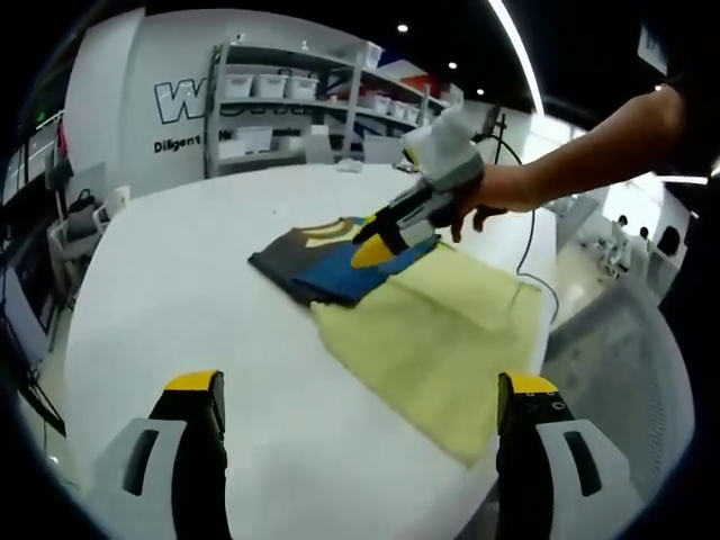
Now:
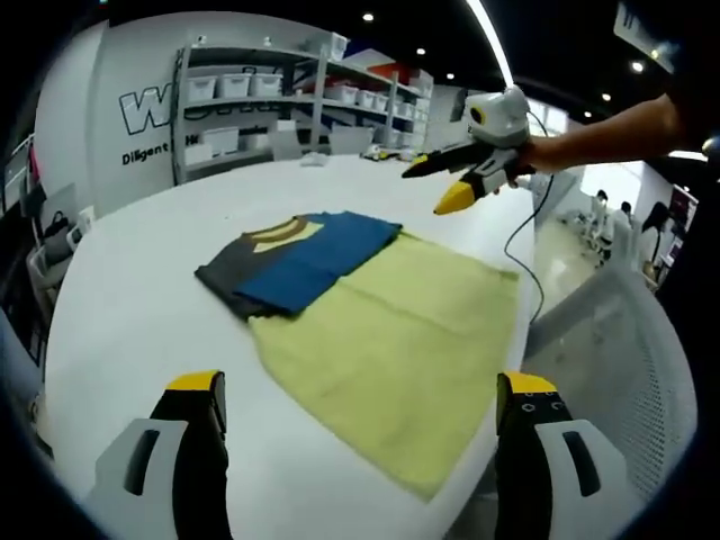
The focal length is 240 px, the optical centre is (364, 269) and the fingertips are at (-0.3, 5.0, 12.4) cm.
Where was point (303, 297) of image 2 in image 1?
[358, 289]
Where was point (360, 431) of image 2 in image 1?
[415, 408]
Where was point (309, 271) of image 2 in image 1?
[362, 268]
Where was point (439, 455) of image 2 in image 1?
[479, 432]
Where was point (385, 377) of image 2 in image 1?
[433, 363]
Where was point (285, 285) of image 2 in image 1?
[340, 277]
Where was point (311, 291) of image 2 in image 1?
[364, 285]
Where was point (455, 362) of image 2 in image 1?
[488, 356]
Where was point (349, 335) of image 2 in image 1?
[401, 326]
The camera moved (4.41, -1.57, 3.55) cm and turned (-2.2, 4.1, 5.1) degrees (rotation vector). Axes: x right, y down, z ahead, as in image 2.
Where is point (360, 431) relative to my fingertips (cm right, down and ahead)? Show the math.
Same point in image 1: (415, 408)
Lens distortion: too large to triangulate
Depth ≈ 15.6 cm
Right of the camera ≈ -0.3 cm
Down from the camera ≈ 12.6 cm
Offset = (right, down, depth) - fingertips = (-0.3, 12.6, 15.6) - (-0.3, 5.0, 12.4) = (0.0, 7.6, 3.2) cm
Would closing now pinch that exact spot? no
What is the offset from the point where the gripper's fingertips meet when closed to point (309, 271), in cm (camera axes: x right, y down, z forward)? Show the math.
Same point in image 1: (362, 268)
Lens distortion: small
With the camera's turn undone = (362, 268) rotated by (2.2, -4.1, -5.1) degrees = (344, 260)
Disparity in x = 344 - 309 = 35 px
Pixels from centre = 344 - 364 = -20 px
Depth = (focal length · move right - pixels from centre · move ahead) / disparity = (240 · 4.41 - (-20) · 3.55) / 35 = (1058.4 - (-71)) / 35 = 1129.4 / 35 = 32.3 cm
Right of the camera = (x - centre x) · depth / focal length = (309 - 364) · 32.3 / 240 = -7.4 cm
Down from the camera = (y - centre y) · depth / focal length = (271 - 269) · 32.3 / 240 = 0.3 cm
Offset = (right, down, depth) - fingertips = (-7.4, 0.3, 32.3) - (-0.3, 5.0, 12.4) = (-7.1, -4.7, 19.9) cm
Would closing now pinch that exact spot? no
